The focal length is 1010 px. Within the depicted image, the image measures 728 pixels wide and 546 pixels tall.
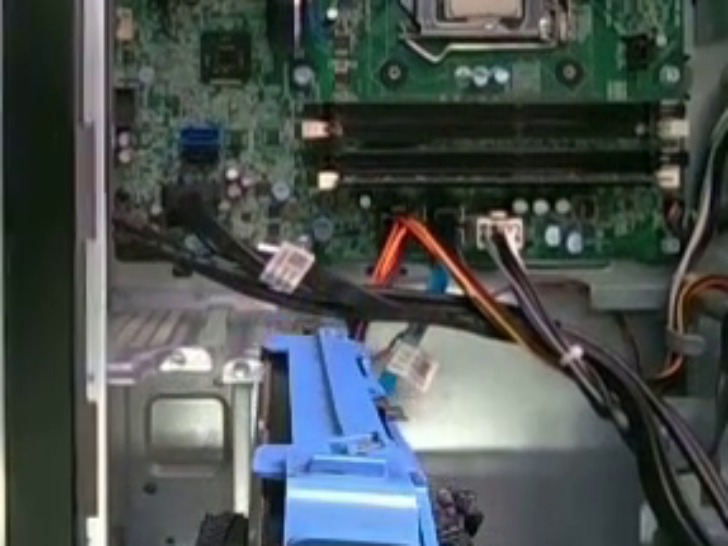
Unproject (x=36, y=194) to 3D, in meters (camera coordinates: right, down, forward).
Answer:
(-0.088, -0.021, 0.262)

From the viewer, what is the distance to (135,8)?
1.339ft

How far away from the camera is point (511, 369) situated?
0.459 metres

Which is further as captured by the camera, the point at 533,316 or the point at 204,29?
the point at 204,29

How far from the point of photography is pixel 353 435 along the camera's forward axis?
16.3 centimetres

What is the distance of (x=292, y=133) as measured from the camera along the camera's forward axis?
16.53 inches

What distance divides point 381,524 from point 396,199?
0.981ft

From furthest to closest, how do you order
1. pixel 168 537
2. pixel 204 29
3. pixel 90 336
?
1. pixel 168 537
2. pixel 204 29
3. pixel 90 336

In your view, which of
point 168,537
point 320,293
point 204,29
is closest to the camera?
point 320,293

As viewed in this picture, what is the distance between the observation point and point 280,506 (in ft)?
0.481

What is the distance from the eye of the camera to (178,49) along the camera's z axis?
1.351 ft

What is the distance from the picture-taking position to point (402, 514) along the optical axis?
0.132 meters

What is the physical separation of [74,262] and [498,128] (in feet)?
0.709

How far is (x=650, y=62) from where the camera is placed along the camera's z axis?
0.429m

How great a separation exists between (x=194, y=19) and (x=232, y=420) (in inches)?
6.85

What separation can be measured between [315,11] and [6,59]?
0.603 ft

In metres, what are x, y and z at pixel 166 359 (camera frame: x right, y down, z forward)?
(-0.057, 0.024, 0.288)

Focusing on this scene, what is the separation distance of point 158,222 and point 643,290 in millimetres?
210

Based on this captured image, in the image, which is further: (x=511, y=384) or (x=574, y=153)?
(x=511, y=384)

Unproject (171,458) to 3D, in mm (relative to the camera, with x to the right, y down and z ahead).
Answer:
(-85, 80, 444)

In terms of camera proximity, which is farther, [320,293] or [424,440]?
[424,440]

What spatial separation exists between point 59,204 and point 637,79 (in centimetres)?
26.9

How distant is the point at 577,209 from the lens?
0.432m
